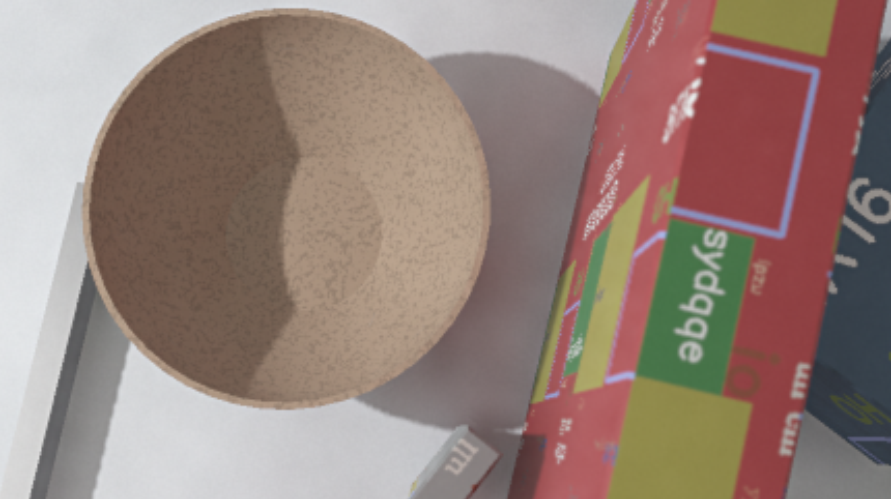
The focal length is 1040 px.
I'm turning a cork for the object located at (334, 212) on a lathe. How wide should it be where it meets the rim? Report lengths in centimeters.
approximately 10.0 cm
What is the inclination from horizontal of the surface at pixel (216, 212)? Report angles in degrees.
approximately 41°
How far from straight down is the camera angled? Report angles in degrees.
approximately 10°
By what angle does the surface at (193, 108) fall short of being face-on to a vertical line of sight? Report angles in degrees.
approximately 54°
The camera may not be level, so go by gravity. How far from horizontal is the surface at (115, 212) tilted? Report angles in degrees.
approximately 65°
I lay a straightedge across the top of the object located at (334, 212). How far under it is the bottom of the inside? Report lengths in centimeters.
approximately 3.9 cm
